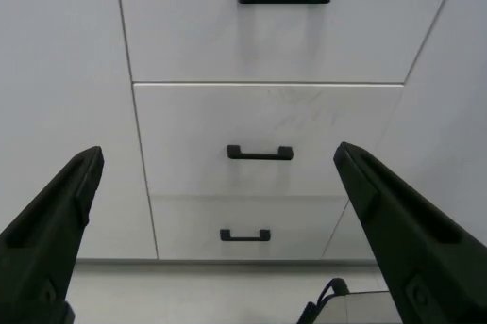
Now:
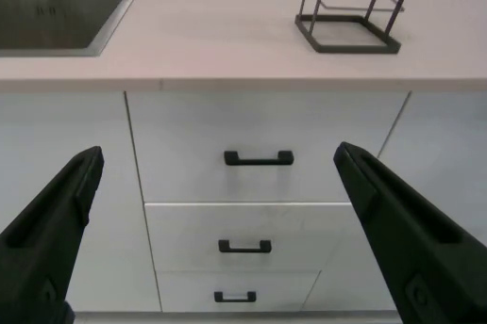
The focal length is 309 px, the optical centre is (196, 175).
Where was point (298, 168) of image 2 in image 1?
[335, 15]
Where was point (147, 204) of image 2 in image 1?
[139, 81]
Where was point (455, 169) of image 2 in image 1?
out of view
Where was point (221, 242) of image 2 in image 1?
[231, 145]
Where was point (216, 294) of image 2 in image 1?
[223, 232]
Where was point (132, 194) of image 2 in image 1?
[120, 62]
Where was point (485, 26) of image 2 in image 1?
out of view
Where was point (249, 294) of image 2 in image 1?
[262, 232]
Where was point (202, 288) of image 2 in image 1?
[206, 222]
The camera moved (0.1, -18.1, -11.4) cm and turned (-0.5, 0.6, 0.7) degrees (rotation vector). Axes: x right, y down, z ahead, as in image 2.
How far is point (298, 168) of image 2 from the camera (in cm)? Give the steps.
Same point in image 1: (335, 15)
Lens distortion: small
Corrected for the turn = (335, 15) rotated by (0.5, -0.6, -0.7) degrees = (330, 11)
Disparity in y = 11 − 168 = -157 px
Pixels from centre = 11 − 175 = -164 px
Depth = (focal length × move down − pixels from centre × move ahead) / disparity = (309 × (-18.1) − (-164) × (-11.4)) / (-157) = (-5592.9 − 1869.6) / (-157) = -7462.5 / (-157) = 47.5 cm
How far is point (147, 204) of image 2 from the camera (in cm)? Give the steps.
Same point in image 1: (139, 81)
Lens distortion: small
Corrected for the turn = (139, 81) rotated by (0.5, -0.6, -0.7) degrees = (134, 79)
Disparity in y = 79 − 204 = -125 px
Pixels from centre = 79 − 175 = -96 px
Depth = (focal length × move down − pixels from centre × move ahead) / disparity = (309 × (-18.1) − (-96) × (-11.4)) / (-125) = (-5592.9 − 1094.4) / (-125) = -6687.3 / (-125) = 53.5 cm
